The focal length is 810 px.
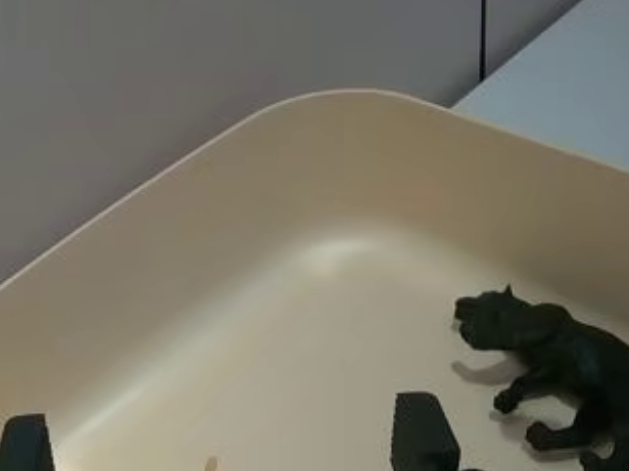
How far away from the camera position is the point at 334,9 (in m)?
0.378

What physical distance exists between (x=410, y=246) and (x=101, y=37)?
178mm

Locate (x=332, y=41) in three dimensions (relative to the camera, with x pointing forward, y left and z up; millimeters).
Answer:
(386, -7, 90)

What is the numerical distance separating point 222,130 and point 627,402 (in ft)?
0.618

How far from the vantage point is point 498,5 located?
1.618 feet

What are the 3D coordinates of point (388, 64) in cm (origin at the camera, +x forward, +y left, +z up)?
(43.0, -3.6, 8.8)

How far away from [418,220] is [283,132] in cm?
7.5

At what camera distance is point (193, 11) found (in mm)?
311

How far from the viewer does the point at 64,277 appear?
0.299 meters

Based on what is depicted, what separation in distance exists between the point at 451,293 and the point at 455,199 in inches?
1.73

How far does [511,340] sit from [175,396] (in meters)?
0.138

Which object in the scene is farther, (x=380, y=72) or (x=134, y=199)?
(x=380, y=72)

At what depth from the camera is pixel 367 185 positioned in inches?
15.04

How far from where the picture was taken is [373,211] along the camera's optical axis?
391 millimetres

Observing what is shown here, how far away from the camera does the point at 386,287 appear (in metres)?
0.382

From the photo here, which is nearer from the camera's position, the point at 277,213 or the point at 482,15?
the point at 277,213

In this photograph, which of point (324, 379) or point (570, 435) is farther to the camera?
point (324, 379)

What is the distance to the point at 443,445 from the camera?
0.168 meters

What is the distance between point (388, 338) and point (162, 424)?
0.104m

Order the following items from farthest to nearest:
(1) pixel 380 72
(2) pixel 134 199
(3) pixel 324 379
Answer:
1. (1) pixel 380 72
2. (3) pixel 324 379
3. (2) pixel 134 199

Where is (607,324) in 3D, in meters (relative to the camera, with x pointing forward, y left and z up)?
(0.344, -0.116, -0.036)

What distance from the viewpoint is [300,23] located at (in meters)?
0.362

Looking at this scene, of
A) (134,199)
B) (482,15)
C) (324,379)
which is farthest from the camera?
(482,15)
